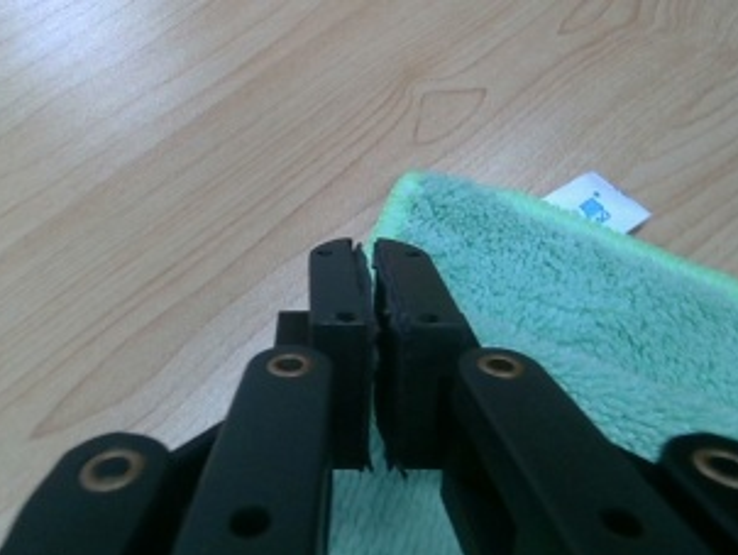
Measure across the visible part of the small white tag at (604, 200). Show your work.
True size: about 2.2 cm
Edges: (568, 186), (645, 218)
Size in the image = sqrt((645 - 568)^2 + (218 - 186)^2) = 83 px
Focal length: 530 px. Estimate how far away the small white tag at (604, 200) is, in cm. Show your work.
Distance from the camera = focal length * true size / size in the image = 530 * 2.2 / 83 = 14.0 cm
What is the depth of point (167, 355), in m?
0.13
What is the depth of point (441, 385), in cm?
8.3
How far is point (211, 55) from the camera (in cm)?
16.8
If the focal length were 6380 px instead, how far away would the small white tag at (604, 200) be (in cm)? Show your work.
Distance from the camera = focal length * true size / size in the image = 6380 * 2.2 / 83 = 169.1 cm
